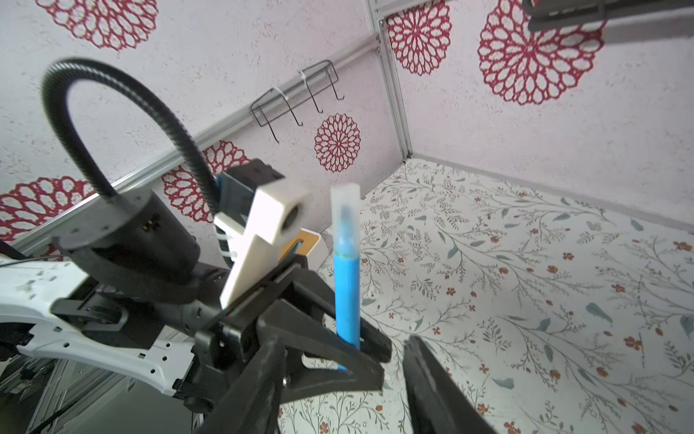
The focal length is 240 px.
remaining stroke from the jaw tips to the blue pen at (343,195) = 2.0 inches.
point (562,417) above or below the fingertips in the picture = Below.
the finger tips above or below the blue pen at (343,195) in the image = Below.
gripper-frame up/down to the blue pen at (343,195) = Up: 1.6 inches.
